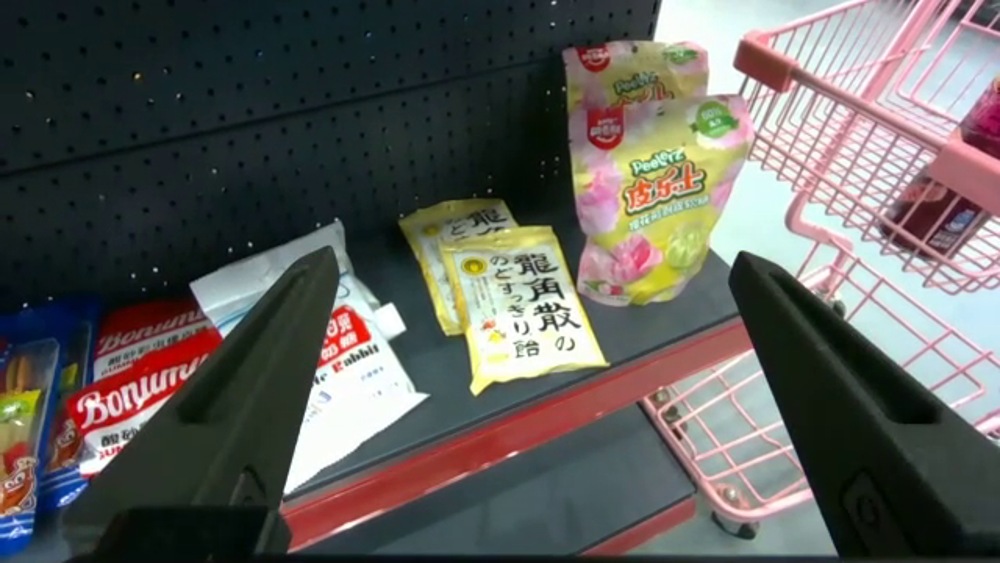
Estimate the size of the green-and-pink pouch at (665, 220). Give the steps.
Physical size ≈ 20.2 cm
Endpoints: (659, 101), (669, 300)
Size in the image = √((669 − 659)² + (300 − 101)²) = 199 px
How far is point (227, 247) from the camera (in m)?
0.56
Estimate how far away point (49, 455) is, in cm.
41.5
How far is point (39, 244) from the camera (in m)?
0.48
